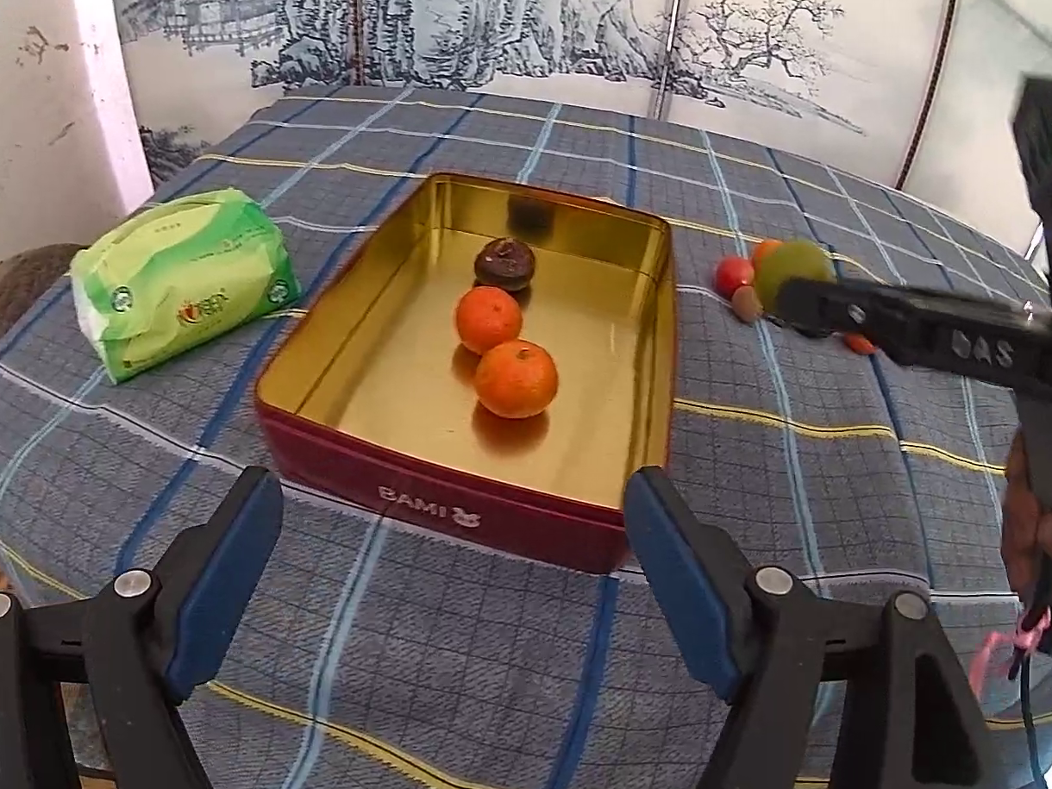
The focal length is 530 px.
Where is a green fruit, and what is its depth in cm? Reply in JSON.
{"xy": [795, 258], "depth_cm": 18.6}
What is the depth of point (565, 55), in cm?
74.3
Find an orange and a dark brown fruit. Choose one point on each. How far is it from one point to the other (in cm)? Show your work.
Orange: at (517, 374), depth ≈ 25.3 cm
Dark brown fruit: at (503, 262), depth ≈ 34.0 cm
Offset across the image ≈ 6.5 cm
Depth offset = 34.0 - 25.3 = 8.7 cm
Distance = √(offset across the image² + depth offset²) = √(6.5² + 8.7²) = 10.9 cm
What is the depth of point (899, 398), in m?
0.282
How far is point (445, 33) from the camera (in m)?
0.740
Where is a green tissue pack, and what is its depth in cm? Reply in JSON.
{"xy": [197, 266], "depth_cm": 28.3}
